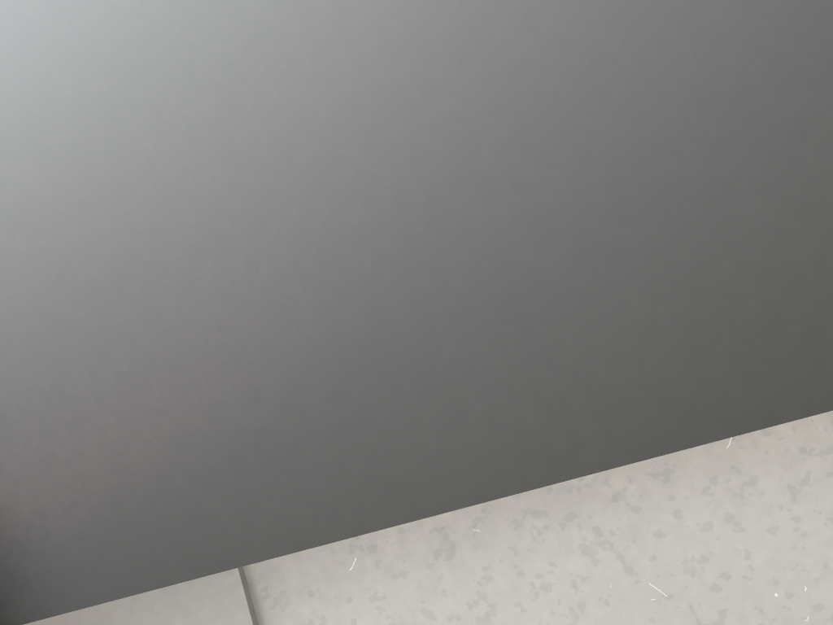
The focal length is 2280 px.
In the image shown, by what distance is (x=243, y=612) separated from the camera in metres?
0.826

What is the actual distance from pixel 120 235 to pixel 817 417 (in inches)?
16.66

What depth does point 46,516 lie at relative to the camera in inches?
24.51

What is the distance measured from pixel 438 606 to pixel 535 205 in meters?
0.310

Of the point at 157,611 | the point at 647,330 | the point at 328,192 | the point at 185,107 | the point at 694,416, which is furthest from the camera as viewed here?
the point at 157,611

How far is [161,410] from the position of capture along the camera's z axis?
1.940 feet

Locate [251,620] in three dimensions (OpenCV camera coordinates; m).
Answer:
(-0.059, 0.111, 0.825)

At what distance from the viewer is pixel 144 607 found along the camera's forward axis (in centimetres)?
82.8

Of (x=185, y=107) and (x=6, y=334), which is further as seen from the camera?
(x=6, y=334)

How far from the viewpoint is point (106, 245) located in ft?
1.708

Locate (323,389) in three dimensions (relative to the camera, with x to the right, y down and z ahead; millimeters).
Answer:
(-25, 20, 606)

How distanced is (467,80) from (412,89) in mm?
13

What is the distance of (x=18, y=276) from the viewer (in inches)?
20.52

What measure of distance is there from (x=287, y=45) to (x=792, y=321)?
226 mm

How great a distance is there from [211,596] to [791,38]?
1.248 ft

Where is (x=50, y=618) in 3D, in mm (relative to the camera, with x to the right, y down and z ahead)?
(-133, 111, 826)

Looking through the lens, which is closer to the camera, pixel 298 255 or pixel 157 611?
pixel 298 255

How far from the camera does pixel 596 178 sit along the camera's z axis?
1.823 feet

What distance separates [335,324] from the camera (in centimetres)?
57.9

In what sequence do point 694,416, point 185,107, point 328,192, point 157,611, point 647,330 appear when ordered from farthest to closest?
point 157,611, point 694,416, point 647,330, point 328,192, point 185,107

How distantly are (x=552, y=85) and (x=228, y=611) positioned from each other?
36.2 centimetres

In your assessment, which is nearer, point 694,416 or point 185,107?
point 185,107

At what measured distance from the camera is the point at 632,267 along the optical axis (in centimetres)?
59.7
